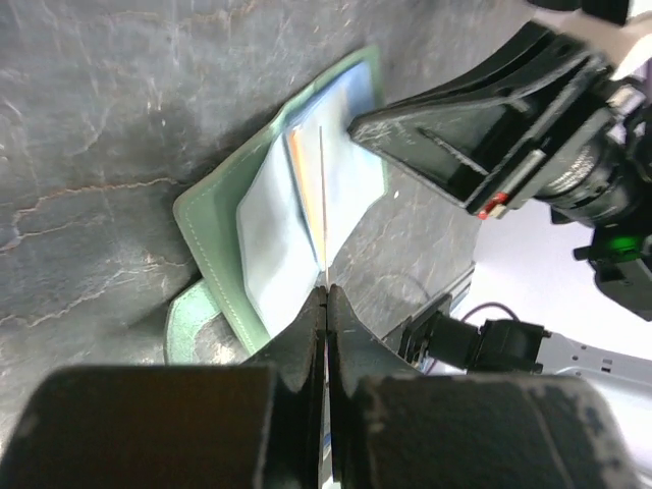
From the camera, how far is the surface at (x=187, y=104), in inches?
5.5 in

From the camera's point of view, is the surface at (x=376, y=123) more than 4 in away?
yes

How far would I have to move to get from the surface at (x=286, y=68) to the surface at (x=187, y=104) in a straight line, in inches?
2.3 in

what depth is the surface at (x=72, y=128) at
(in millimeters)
111 mm

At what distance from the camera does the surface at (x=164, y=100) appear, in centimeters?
13.3 cm

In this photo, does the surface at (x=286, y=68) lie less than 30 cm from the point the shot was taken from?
yes

